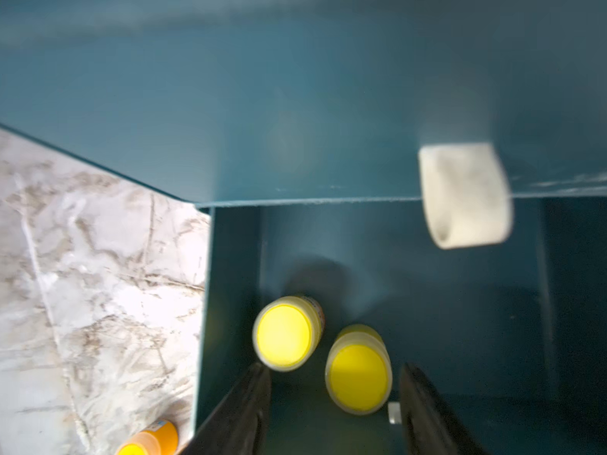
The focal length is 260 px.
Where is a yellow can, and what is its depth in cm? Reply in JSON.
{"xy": [359, 377], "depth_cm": 12.5}
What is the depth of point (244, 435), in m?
0.070
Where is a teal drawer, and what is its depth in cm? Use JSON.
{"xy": [526, 322], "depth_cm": 15.2}
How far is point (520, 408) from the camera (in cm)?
13.9
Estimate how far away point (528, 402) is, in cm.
14.4
